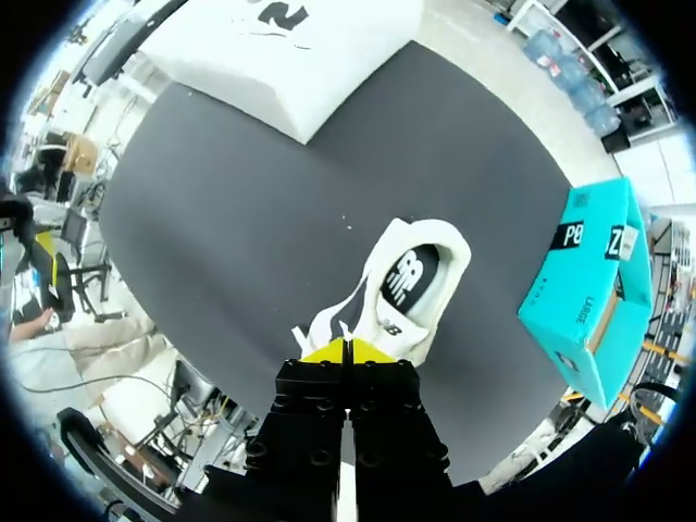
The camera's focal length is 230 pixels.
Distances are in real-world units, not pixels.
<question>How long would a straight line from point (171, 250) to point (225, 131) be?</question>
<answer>Roughly 0.209 m in a straight line.</answer>
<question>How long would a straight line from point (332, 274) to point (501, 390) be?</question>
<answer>Roughly 0.378 m in a straight line.</answer>
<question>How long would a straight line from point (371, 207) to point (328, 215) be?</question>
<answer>Roughly 0.055 m in a straight line.</answer>
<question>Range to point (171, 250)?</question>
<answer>Roughly 0.291 m from the viewpoint.</answer>
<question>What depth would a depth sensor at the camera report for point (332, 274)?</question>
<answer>It's 0.291 m away.</answer>
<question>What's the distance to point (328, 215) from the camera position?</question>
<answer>The camera is 0.287 m from point (328, 215).</answer>
